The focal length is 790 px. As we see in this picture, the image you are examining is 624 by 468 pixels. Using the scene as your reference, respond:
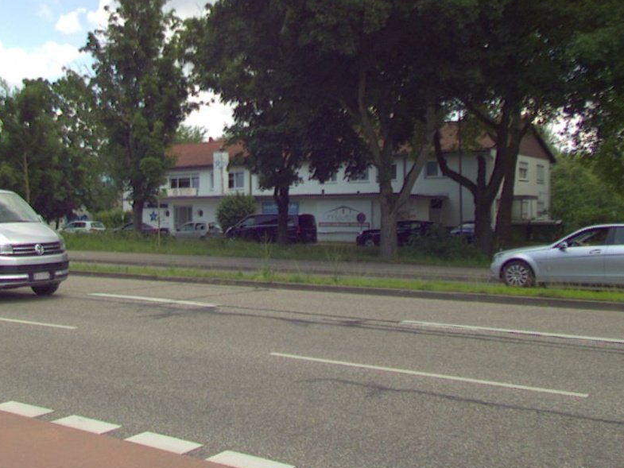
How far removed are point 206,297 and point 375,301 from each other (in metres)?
2.88

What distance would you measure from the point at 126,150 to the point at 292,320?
35.2 metres

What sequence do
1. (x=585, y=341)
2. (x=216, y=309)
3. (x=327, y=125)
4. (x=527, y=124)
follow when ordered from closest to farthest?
(x=585, y=341), (x=216, y=309), (x=327, y=125), (x=527, y=124)

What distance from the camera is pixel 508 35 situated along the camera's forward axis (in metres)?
24.5

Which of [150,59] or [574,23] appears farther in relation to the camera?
[150,59]

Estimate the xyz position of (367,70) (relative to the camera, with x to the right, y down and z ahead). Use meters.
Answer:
(1.63, -4.88, 24.78)

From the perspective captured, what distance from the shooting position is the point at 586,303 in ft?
42.1

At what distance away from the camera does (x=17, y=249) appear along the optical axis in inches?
541

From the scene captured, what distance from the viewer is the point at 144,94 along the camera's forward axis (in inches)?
1587

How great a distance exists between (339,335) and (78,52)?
39864 millimetres

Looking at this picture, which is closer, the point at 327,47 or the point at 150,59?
the point at 327,47

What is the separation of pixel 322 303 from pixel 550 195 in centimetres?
5604

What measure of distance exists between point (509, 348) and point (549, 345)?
56cm

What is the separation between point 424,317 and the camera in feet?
37.5

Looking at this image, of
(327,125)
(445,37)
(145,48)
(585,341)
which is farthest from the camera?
(145,48)

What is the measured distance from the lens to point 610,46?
20579 millimetres

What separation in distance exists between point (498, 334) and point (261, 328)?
2810 millimetres

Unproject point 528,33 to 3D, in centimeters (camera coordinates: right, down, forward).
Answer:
(653, -604, 2584)

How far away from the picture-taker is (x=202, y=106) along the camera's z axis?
4362 cm

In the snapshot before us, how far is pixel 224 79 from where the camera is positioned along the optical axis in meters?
32.8

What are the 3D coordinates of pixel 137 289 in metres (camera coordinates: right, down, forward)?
(-3.42, 1.08, 15.35)

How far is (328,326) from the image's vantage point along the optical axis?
10636 mm

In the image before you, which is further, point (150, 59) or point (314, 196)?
point (314, 196)
